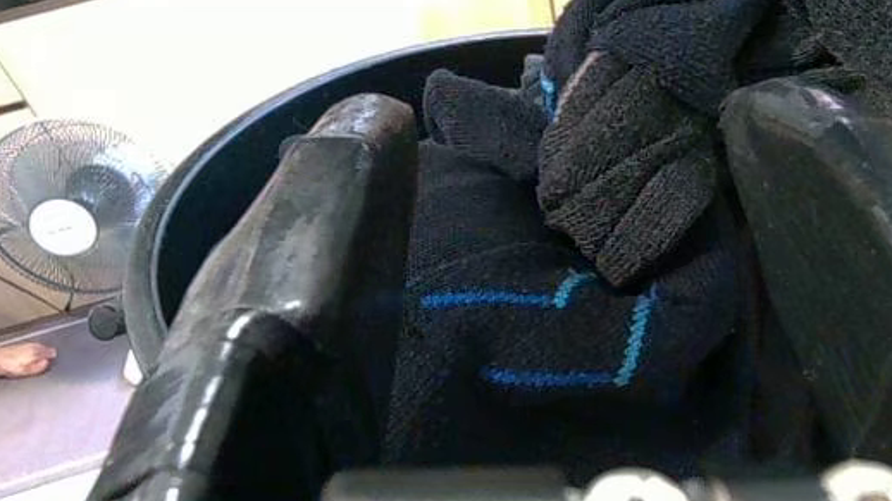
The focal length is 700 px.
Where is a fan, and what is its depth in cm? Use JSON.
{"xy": [57, 214], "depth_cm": 93.5}
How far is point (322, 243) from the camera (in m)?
0.063
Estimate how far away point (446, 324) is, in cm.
12.8
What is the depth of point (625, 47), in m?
0.141
